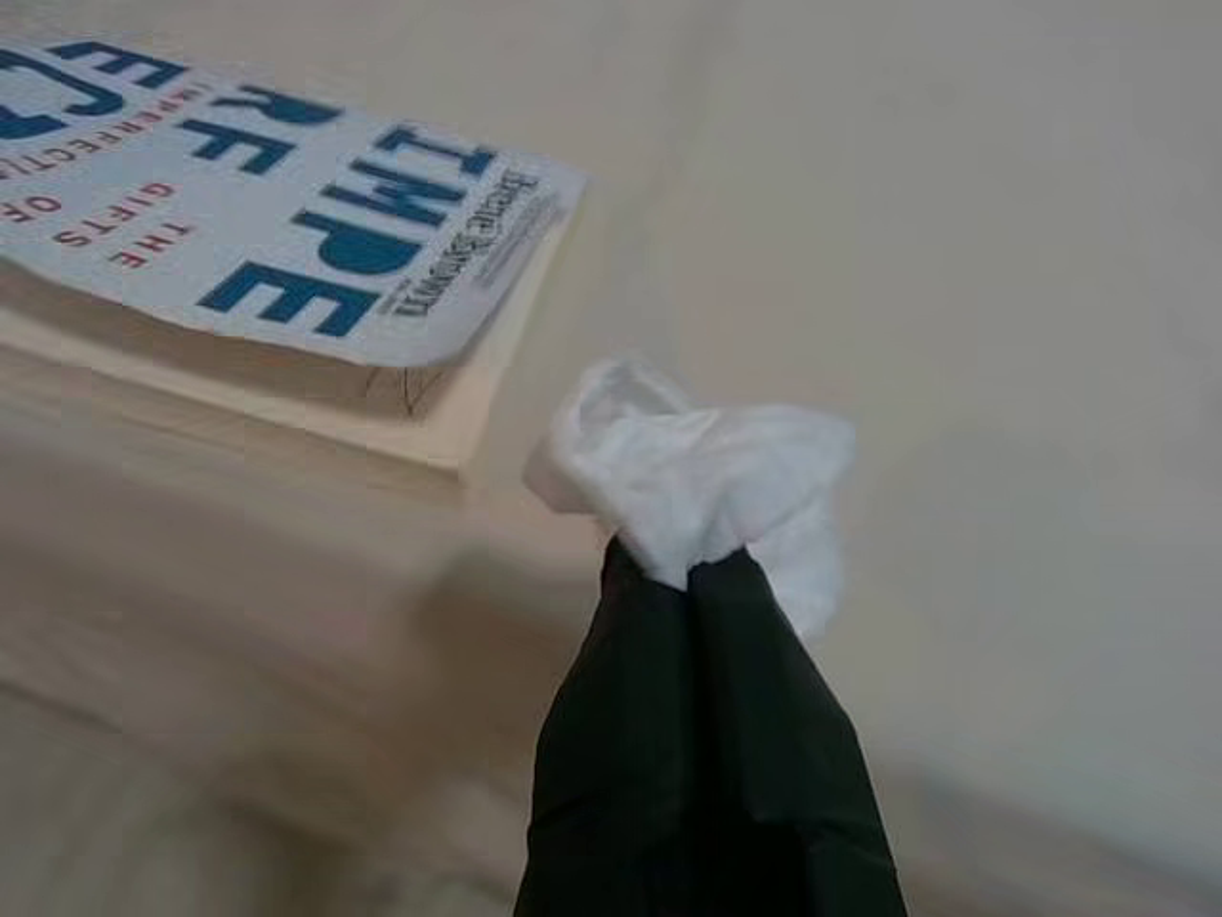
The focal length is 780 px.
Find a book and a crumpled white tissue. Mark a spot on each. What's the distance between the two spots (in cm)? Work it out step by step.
Book: pixel (270, 228), depth ≈ 22.1 cm
Crumpled white tissue: pixel (699, 490), depth ≈ 8.9 cm
Difference in the image plane ≈ 12.9 cm
Depth difference = 22.1 − 8.9 = 13.2 cm
Distance = √(difference in the image plane² + depth difference²) = √(12.9² + 13.2²) = 18.5 cm
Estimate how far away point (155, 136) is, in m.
0.242
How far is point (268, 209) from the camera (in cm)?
22.7
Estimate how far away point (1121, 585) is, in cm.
22.5
